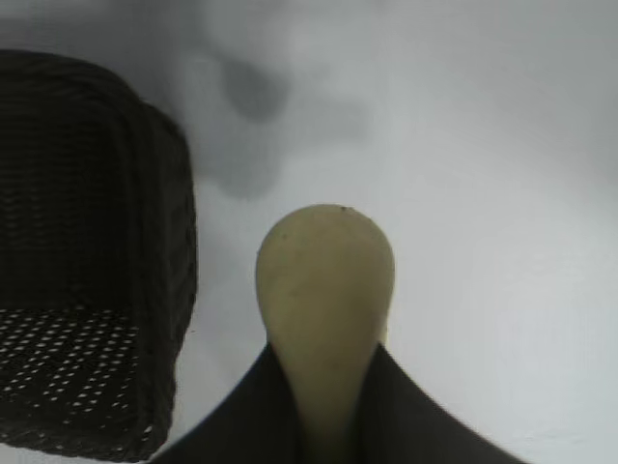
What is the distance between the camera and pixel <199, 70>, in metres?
Approximately 0.305 meters.
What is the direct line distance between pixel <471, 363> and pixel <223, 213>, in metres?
Approximately 0.182 meters.
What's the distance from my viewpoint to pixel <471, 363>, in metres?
Approximately 0.309 meters.
